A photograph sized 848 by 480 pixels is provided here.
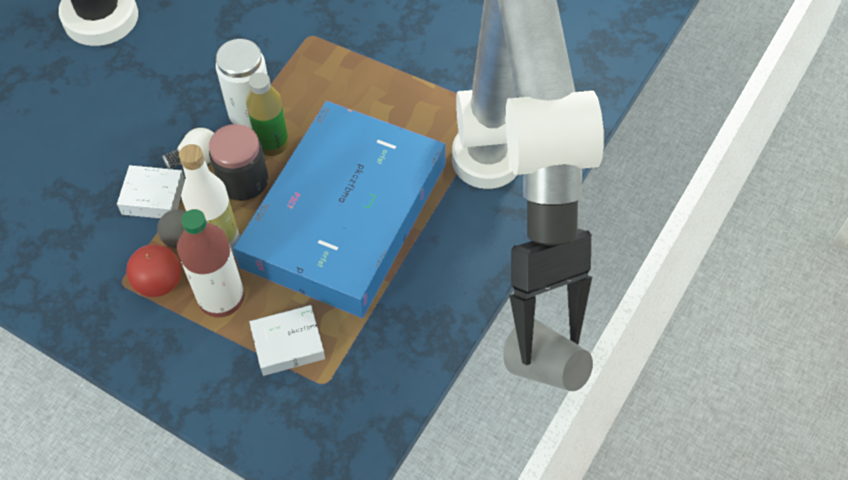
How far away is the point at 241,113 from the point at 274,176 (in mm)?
111

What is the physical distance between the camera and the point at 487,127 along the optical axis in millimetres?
1511

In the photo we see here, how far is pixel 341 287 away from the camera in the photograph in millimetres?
1465

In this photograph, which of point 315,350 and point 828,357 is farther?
point 828,357

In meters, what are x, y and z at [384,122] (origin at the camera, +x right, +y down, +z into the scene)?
(-0.060, -0.179, 1.611)

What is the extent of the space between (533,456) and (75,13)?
43.02 inches

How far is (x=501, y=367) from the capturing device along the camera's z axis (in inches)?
87.83

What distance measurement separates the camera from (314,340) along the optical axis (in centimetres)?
145.7

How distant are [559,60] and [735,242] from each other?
139.8cm

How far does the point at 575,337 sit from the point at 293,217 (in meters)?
0.490

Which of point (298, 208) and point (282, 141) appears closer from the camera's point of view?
point (298, 208)

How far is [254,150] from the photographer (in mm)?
1534

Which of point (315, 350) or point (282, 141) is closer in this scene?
point (315, 350)

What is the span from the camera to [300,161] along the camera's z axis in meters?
1.575

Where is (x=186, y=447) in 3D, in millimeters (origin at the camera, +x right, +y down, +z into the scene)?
(-480, 419, 2143)

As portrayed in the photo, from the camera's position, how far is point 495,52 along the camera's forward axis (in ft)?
4.307

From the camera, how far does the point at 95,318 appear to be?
1.507 m

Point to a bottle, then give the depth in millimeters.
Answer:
(209, 265), 1383 millimeters
